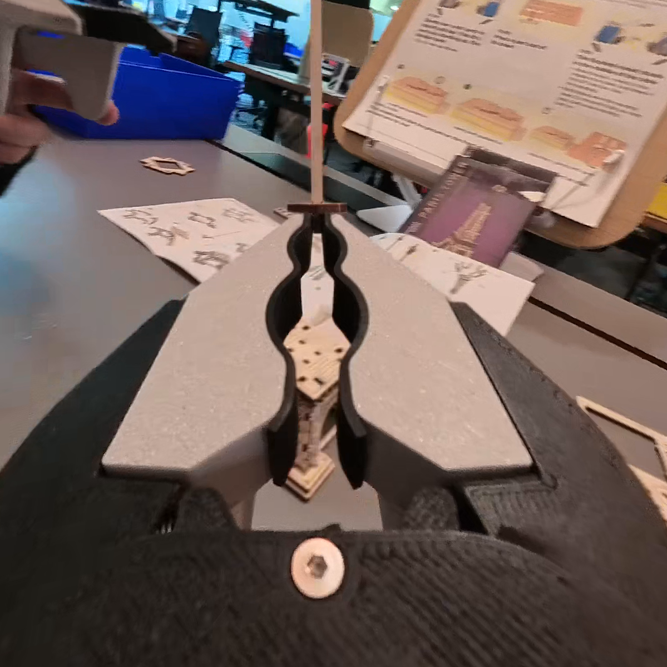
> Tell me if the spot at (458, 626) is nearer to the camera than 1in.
No
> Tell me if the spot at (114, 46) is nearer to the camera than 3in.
No
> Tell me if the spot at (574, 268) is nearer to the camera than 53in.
No
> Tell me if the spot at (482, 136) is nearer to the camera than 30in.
Yes
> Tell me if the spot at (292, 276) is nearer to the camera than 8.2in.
Yes
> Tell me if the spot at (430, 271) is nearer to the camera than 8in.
No
